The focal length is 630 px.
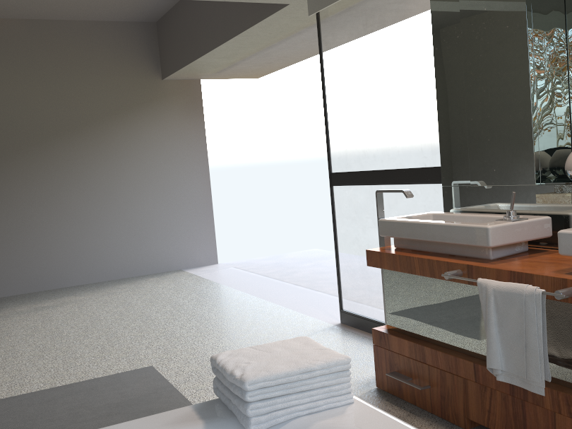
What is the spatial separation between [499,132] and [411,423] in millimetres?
1355

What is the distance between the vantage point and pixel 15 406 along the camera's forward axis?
3356 millimetres

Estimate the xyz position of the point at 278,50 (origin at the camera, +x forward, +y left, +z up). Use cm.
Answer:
(628, 7, 164)

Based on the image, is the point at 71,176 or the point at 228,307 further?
the point at 71,176

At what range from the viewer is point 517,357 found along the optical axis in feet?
7.16

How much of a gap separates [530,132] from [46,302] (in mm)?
5156

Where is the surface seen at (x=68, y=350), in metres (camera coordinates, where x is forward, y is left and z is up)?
(4.39, 1.53, -0.96)

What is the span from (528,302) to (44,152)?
239 inches

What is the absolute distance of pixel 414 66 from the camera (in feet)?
19.2

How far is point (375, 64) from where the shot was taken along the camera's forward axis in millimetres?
6399

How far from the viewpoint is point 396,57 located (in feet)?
20.0

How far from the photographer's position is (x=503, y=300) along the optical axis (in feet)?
7.26

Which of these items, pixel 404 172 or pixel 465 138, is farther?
pixel 404 172

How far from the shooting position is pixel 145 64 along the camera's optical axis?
7457mm

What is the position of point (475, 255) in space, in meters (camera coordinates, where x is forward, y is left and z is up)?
(2.60, -0.78, -0.17)

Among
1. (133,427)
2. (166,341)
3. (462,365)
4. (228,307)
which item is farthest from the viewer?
(228,307)

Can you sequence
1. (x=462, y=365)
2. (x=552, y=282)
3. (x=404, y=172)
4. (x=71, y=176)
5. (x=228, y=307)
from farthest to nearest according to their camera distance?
(x=71, y=176)
(x=228, y=307)
(x=404, y=172)
(x=462, y=365)
(x=552, y=282)

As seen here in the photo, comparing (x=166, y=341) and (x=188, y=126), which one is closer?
(x=166, y=341)

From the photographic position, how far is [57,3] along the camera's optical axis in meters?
6.39

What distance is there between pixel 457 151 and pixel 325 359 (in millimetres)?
1785

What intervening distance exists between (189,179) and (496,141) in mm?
5326

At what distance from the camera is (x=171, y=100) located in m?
7.61

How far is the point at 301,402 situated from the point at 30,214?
6.05m
